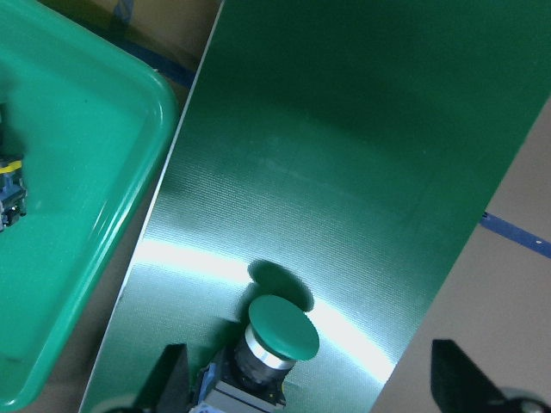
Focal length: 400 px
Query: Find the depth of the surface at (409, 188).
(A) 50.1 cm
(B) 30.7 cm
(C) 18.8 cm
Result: C
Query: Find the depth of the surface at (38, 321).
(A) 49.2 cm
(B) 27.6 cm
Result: B
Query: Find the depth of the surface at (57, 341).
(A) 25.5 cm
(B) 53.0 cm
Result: A
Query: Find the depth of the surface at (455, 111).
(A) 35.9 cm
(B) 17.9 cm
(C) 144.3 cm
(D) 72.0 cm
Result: B
